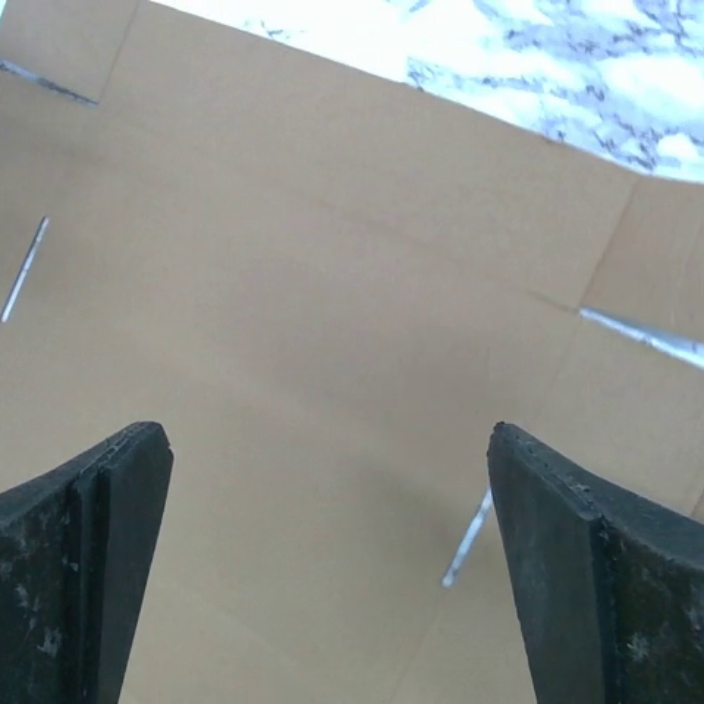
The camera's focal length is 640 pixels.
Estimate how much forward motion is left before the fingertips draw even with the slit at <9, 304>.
~15.0 centimeters.
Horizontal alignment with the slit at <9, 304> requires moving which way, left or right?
Left.
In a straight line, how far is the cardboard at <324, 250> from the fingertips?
~14.7 centimeters.
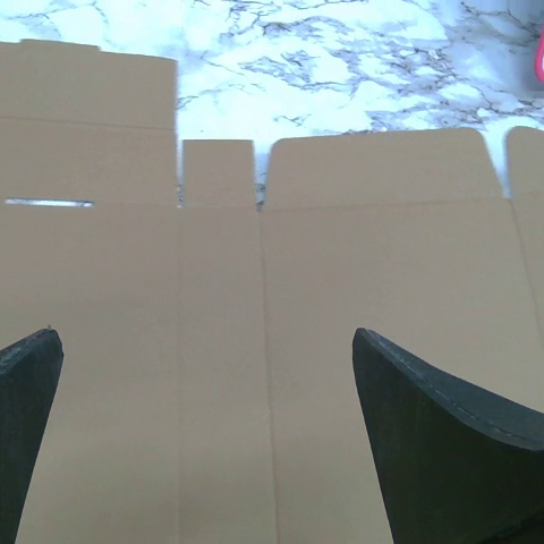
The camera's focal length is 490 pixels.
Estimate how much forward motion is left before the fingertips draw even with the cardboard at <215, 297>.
~12.9 centimeters.
